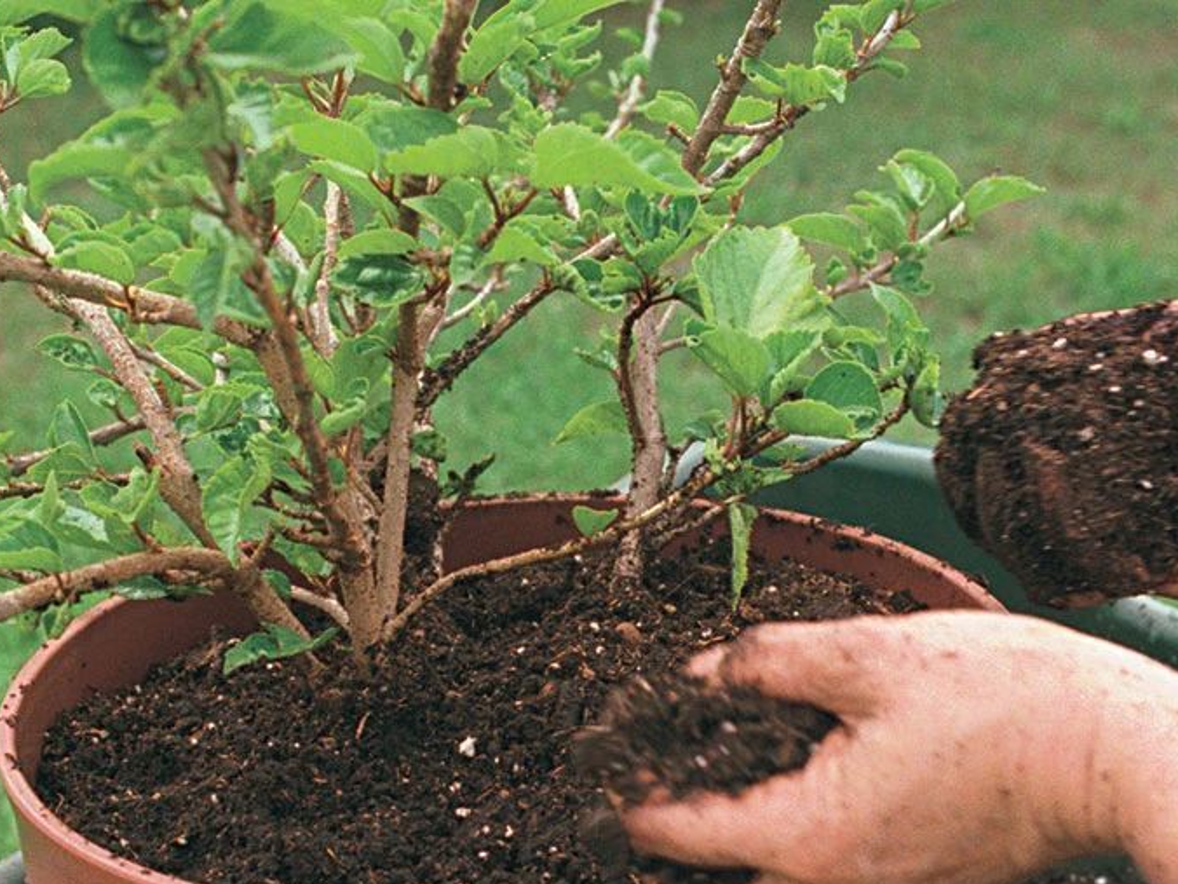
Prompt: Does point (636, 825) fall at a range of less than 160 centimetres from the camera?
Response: yes

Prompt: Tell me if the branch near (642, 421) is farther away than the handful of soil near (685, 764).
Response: yes

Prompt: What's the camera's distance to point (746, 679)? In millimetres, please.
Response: About 786 millimetres from the camera.

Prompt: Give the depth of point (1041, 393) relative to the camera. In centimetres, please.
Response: Depth: 94.5 centimetres.

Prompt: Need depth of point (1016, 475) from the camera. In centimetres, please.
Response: Close to 93.8 centimetres.

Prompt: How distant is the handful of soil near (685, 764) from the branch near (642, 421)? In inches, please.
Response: approx 8.8 inches

